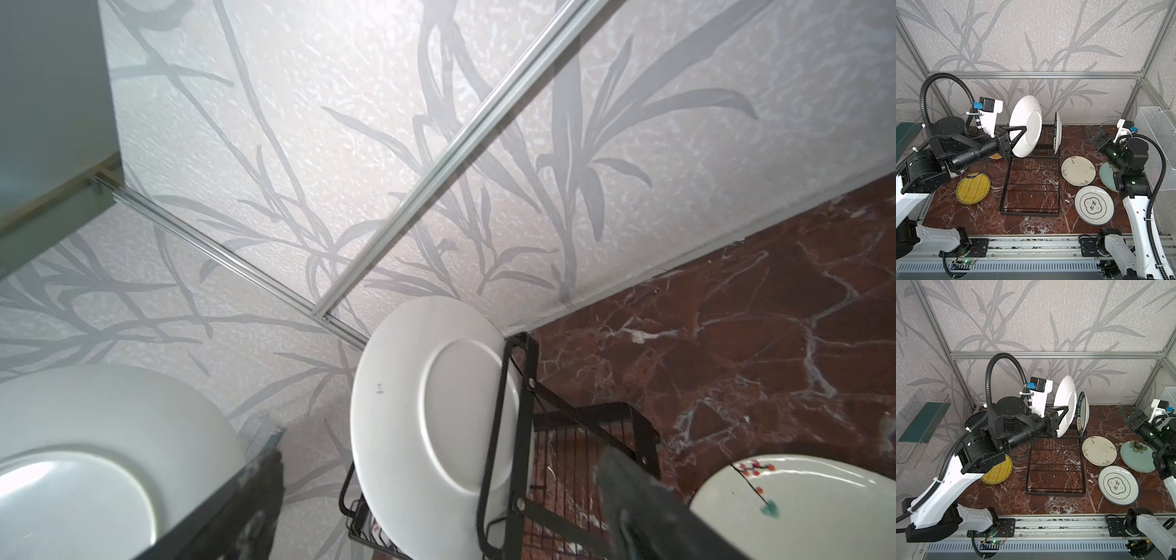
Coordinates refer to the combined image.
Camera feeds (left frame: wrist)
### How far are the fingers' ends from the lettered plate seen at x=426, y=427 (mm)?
140 mm.

